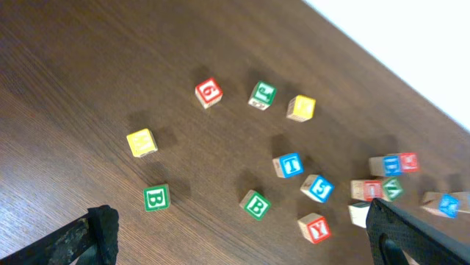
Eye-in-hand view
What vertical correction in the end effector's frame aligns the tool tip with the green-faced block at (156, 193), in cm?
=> Go 14.2 cm down.
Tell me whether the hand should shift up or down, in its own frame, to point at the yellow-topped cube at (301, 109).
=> You'd move down.
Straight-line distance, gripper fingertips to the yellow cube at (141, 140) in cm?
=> Estimated at 26.5 cm.
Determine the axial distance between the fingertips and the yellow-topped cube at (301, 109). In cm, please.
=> The yellow-topped cube at (301, 109): 27.6 cm.
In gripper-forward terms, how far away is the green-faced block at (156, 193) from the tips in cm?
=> 18.0 cm forward.
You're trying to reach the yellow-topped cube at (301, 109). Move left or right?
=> The answer is right.
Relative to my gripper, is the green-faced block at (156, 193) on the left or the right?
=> That's left.
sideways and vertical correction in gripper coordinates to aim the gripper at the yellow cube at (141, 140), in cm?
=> The gripper should go 12.8 cm left and 8.0 cm down.
